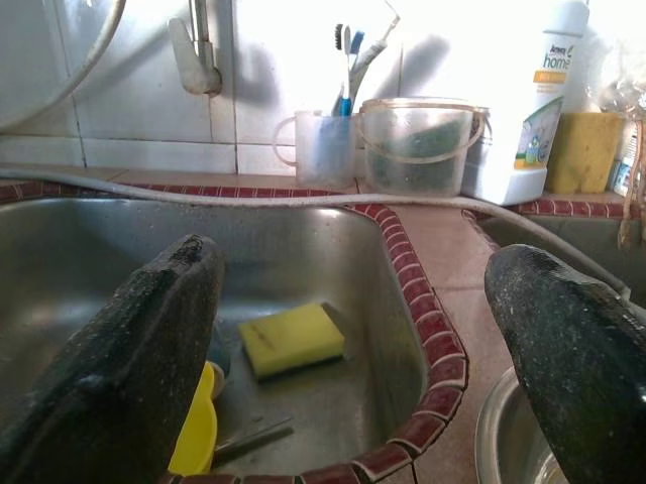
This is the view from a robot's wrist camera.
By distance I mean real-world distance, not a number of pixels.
Point column 162, row 78 from point column 515, row 36, distance?
It comes to 37.0 cm.
Of point column 162, row 78 and point column 251, row 408, which has the smaller depth?
The closer one is point column 251, row 408.
Which is closer: point column 96, row 152, point column 515, row 36?
I'd say point column 515, row 36.
Estimate the camera's range to point column 74, row 258.
Estimated at 43.5 cm.
